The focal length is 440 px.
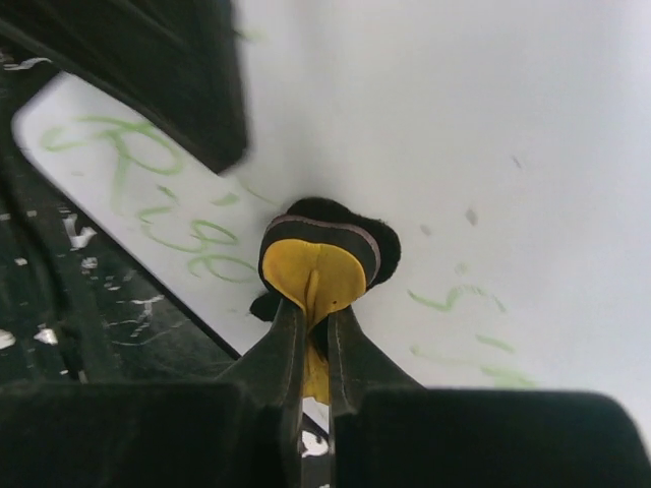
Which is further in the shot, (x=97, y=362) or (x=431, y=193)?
(x=97, y=362)

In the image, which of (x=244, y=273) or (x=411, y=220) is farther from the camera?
(x=244, y=273)

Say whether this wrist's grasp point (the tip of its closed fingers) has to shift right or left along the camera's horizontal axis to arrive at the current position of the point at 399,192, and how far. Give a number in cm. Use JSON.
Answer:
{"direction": "right", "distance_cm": 2.9}

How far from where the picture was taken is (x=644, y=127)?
99 millimetres

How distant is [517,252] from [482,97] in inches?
1.95

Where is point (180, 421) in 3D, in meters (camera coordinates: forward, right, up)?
(0.033, -0.011, -0.013)

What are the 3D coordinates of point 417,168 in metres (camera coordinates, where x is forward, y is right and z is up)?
(0.117, 0.024, 0.020)

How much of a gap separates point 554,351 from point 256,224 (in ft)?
0.370

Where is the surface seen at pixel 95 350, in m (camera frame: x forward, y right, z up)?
(0.266, -0.140, -0.065)

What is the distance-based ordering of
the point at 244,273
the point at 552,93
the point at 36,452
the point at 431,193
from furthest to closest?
the point at 244,273, the point at 431,193, the point at 552,93, the point at 36,452

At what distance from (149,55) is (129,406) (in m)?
0.091

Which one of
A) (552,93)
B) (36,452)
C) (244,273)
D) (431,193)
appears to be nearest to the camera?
(36,452)

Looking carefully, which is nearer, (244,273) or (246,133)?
(246,133)

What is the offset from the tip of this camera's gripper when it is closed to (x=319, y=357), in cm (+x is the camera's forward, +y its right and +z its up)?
(-2.0, 0.7, -1.4)

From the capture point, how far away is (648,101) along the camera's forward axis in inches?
3.75

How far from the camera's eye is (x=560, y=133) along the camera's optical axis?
0.103 metres

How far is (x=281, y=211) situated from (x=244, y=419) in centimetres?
9.9

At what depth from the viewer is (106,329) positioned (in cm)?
26.2

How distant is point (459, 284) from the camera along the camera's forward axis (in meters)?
0.142

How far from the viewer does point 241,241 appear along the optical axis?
15.1cm

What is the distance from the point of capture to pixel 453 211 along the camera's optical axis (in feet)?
0.407

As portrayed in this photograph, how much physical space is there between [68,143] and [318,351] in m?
0.101

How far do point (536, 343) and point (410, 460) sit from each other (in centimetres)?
14.1

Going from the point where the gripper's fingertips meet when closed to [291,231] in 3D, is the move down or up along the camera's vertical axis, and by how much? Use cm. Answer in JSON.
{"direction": "up", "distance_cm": 2.3}

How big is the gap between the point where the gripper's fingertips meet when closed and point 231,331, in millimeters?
54

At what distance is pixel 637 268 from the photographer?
0.125 m

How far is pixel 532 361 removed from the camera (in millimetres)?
160
